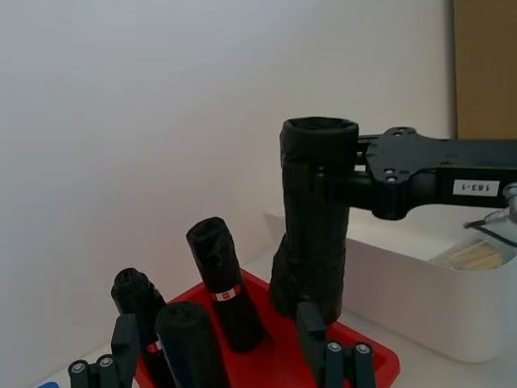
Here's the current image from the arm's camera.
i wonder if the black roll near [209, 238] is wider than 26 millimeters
yep

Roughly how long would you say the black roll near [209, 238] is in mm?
157

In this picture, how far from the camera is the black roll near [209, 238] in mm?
392

